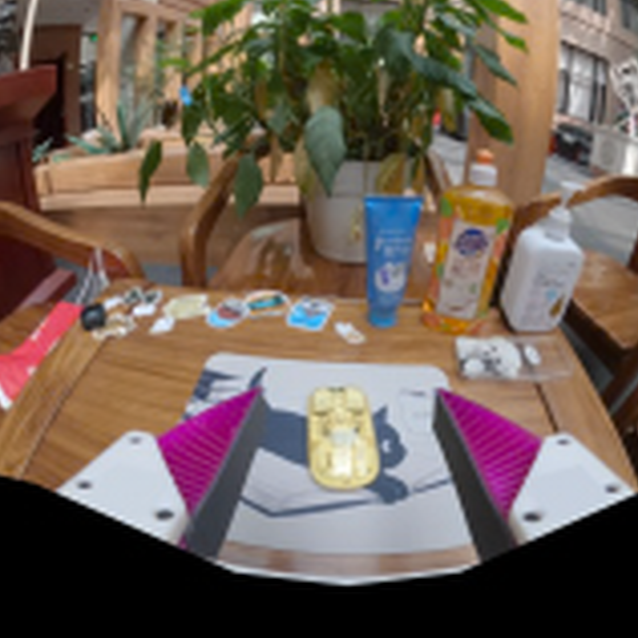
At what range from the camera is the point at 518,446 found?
10.2cm

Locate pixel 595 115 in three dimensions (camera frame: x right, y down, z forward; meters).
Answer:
(5.966, -4.163, 4.830)

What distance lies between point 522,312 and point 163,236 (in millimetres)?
1527

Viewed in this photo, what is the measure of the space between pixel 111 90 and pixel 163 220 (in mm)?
4204

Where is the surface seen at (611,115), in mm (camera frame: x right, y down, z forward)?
(6253, -4090, 4529)

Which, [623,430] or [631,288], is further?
[631,288]

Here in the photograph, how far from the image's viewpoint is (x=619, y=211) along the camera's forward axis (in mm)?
2683

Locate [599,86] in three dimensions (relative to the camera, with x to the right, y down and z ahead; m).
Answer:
(6.015, -4.729, 4.401)

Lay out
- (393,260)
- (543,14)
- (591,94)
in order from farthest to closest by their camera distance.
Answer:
(591,94), (543,14), (393,260)

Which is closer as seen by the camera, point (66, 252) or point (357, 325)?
point (357, 325)

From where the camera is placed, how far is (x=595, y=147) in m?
3.816

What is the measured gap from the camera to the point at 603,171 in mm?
3805

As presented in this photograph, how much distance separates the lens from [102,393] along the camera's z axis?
33.0 centimetres

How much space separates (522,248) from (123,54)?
6304 mm

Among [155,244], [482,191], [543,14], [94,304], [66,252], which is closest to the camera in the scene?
[482,191]

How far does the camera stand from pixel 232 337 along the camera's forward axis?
41.7cm

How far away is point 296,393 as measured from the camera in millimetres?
350

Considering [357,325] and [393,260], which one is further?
[357,325]

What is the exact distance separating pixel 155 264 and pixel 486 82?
5.705ft

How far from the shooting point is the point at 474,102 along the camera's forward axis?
1.615 ft

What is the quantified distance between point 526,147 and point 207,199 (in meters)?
1.273

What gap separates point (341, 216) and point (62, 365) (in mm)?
652

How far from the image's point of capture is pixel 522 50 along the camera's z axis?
1.537ft
